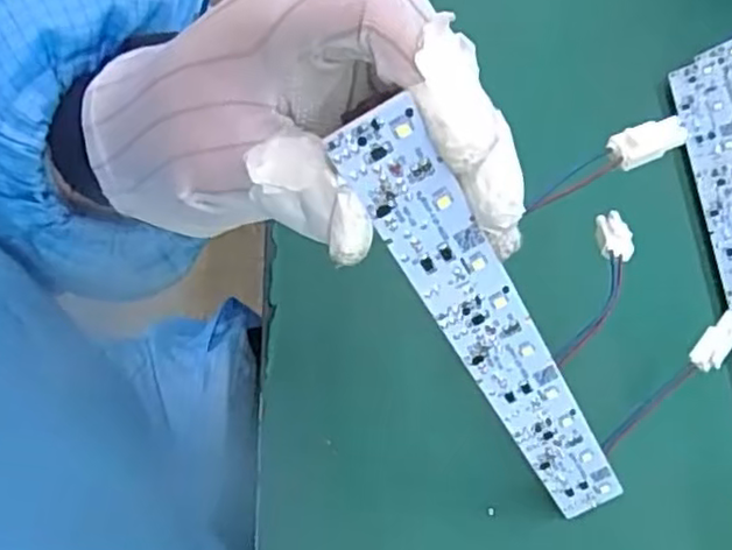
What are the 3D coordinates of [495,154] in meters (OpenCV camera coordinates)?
(0.031, -0.029, 0.182)

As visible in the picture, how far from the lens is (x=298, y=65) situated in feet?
0.619

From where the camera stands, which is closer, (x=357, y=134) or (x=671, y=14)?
(x=357, y=134)

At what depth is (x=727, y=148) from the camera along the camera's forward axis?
36.9 cm

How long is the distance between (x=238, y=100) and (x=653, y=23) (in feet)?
1.555

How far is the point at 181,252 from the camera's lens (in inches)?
11.71

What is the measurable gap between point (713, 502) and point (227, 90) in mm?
246

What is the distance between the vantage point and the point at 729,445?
1.032 feet

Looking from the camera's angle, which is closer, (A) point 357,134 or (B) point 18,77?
(A) point 357,134

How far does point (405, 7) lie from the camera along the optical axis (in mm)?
170

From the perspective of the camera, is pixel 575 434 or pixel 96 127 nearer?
pixel 96 127

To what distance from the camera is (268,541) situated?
0.931ft

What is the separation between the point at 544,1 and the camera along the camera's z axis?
1.952 feet

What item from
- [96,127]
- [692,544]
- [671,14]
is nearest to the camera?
[96,127]

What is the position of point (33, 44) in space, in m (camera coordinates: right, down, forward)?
(-0.103, -0.071, 0.235)

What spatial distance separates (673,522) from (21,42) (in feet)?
0.945

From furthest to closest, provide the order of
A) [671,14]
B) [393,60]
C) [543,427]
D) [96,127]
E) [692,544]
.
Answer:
[671,14] > [692,544] > [543,427] > [96,127] > [393,60]

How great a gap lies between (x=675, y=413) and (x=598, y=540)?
0.065m

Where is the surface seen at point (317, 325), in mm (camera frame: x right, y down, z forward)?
(-21, 22, 328)

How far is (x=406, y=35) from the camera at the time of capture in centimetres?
17.0

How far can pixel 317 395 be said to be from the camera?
1.037ft

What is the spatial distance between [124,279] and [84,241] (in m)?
0.024
